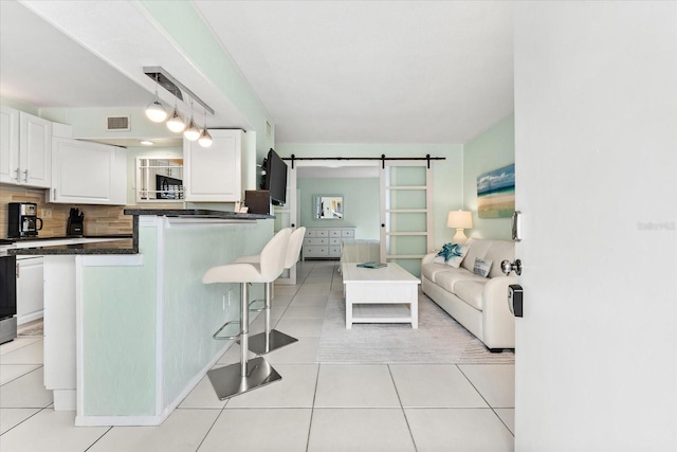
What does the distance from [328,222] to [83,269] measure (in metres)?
7.54

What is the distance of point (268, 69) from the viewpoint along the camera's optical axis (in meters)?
2.81

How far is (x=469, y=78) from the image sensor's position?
300 centimetres

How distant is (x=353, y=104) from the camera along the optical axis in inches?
143

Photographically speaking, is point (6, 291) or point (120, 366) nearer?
point (120, 366)

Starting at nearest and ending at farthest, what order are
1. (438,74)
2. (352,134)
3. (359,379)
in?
(359,379) < (438,74) < (352,134)

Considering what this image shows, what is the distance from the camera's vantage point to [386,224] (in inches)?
221

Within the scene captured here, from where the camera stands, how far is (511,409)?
172 cm

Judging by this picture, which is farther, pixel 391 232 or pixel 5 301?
pixel 391 232

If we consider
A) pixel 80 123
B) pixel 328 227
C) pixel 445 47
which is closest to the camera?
pixel 445 47

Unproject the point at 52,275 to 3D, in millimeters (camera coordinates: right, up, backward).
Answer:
(-1562, -271, -1658)

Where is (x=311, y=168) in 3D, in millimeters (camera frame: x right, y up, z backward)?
(-701, 1485, -7895)

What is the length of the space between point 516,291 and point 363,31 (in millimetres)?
2074

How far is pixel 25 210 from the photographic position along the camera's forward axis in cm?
335

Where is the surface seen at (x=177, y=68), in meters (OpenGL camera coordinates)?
(-1.13, 1.10, -2.13)

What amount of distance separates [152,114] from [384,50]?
73.6 inches

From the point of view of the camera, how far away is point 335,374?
2125mm

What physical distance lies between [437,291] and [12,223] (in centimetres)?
485

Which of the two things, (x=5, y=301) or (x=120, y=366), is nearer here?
(x=120, y=366)

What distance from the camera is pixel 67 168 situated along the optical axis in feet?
12.0

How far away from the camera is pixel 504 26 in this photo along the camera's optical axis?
220 cm

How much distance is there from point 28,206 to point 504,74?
17.1 ft

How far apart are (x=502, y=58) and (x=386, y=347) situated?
2.68 metres
